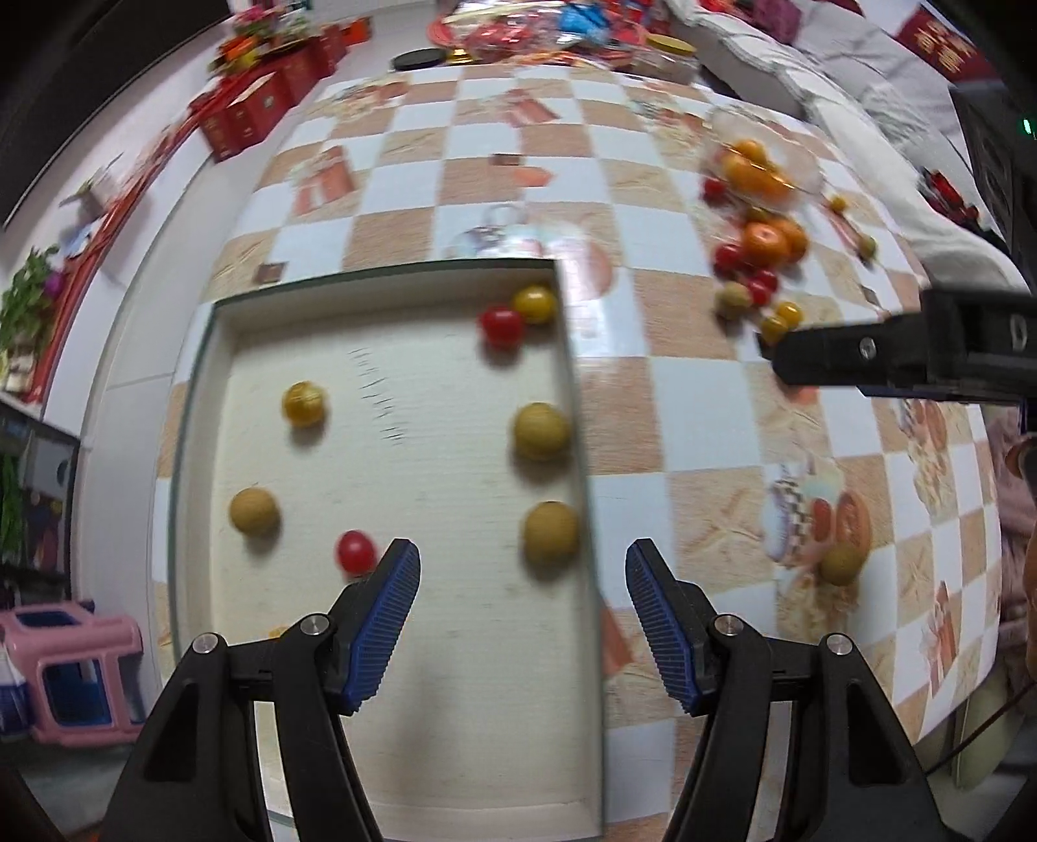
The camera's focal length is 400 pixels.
**If the tan round fruit @ <253, 507> were moved to the other side of the red tomato @ <502, 326>, which way would it travel in the picture, left or right?**
right

**If the image is revealed gradually from the bottom up, which of the red tomato @ <502, 326> or the tan round fruit @ <253, 507> appears first?**
the tan round fruit

**If you scanned the image starting at its right edge, which would you reach last, the tan round fruit @ <253, 507> or the red tomato @ <502, 326>?**
the tan round fruit

